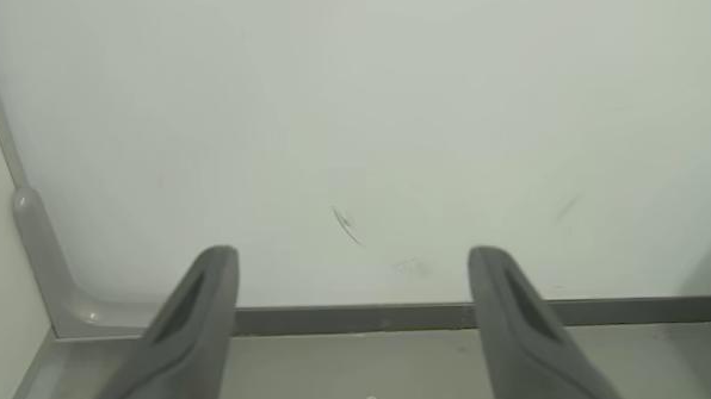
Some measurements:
**Question:** What's the depth to the white wall near [438, 7]?
(A) 1.110 m
(B) 0.532 m
**Answer:** (B) 0.532 m

**Question:** please estimate depth for the point at [629, 170]
(A) 0.294 m
(B) 0.062 m
(C) 0.640 m
(D) 0.135 m
**Answer:** (C) 0.640 m

**Question:** Is the point at [647, 42] or is the point at [536, 220] the farther one from the camera?
(A) the point at [647, 42]
(B) the point at [536, 220]
**Answer:** (B) the point at [536, 220]

